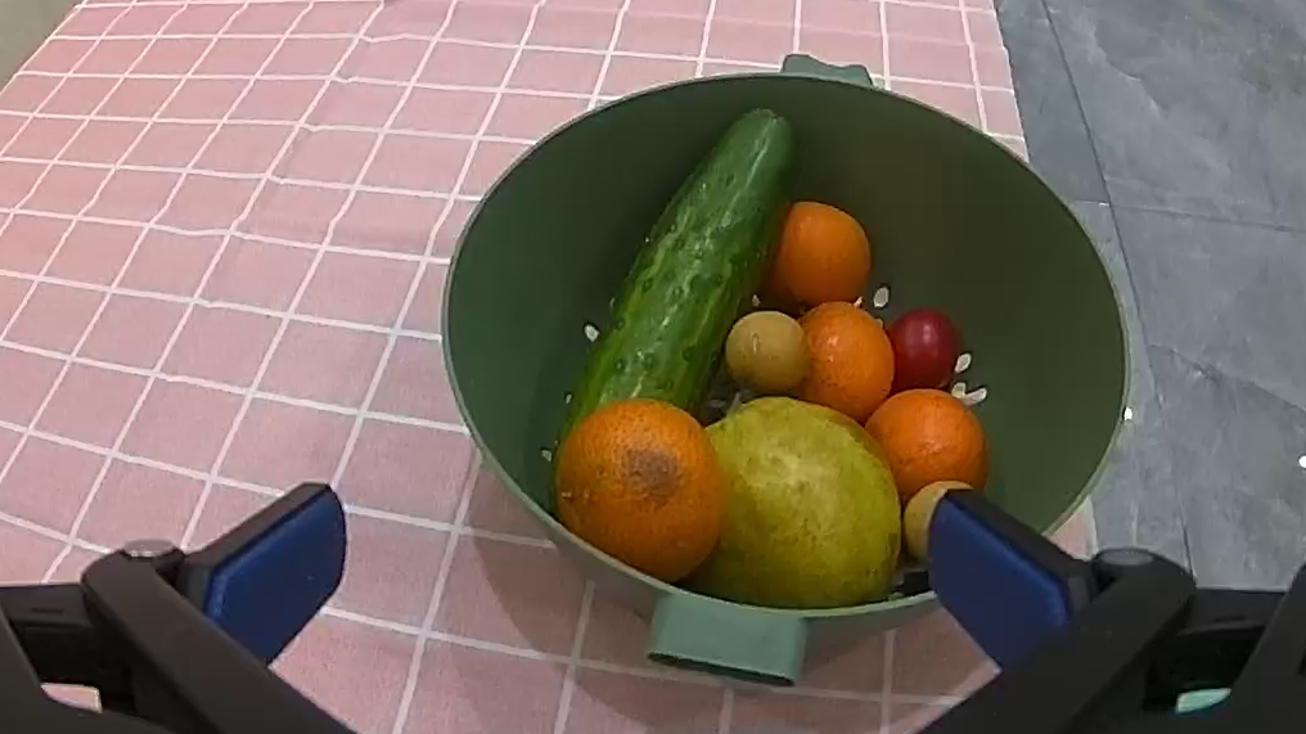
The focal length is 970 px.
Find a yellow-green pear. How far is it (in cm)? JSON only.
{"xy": [804, 503], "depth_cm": 24.2}
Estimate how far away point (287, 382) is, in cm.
34.5
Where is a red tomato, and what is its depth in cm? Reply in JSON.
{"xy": [922, 349], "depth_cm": 32.1}
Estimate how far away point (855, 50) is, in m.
0.485
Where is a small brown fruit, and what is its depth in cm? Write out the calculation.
Pixel: (768, 351)
Edge pixels: (724, 353), (807, 353)
Apparent size = 807 - 724 = 83 px
Real size ≈ 2.5 cm
Distance = focal length * real size / apparent size = 970 * 2.5 / 83 = 29.2 cm
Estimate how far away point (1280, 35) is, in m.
1.254
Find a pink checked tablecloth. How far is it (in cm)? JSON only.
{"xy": [399, 46], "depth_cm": 49.3}
